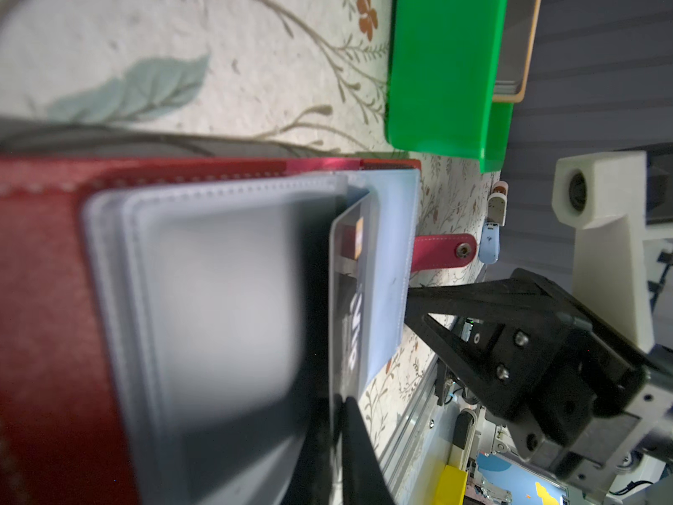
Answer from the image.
Operator: does the point at (572, 197) sit closer to the lens than the black card at pixel (351, 306) does
Robot: Nope.
Operator: How far back from the lens is the point at (541, 325)? Answer in a sentence.
Robot: That's 5.5 in.
Operator: Can you measure the black card at pixel (351, 306) to the point at (539, 364)? Tell me briefly.
Robot: roughly 4.7 in
